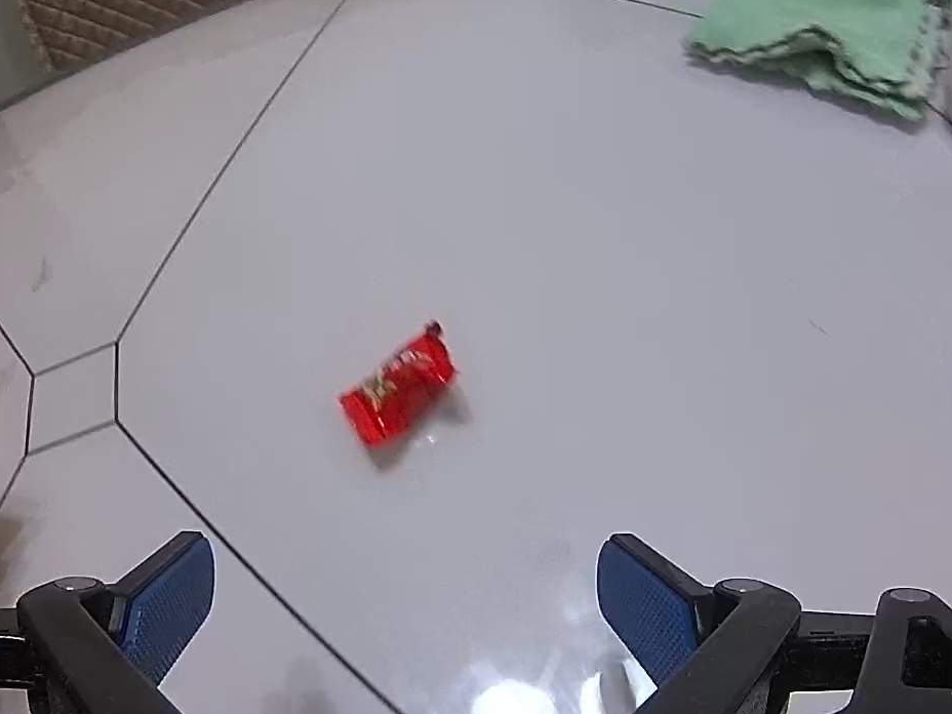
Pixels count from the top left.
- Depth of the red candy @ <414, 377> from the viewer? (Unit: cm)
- 24.2 centimetres from the camera.
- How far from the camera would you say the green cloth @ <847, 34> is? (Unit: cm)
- The green cloth @ <847, 34> sits about 29.6 centimetres away.
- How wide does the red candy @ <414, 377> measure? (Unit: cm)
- Probably around 2.0 centimetres.
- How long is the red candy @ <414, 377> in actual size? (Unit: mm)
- 39 millimetres end to end.
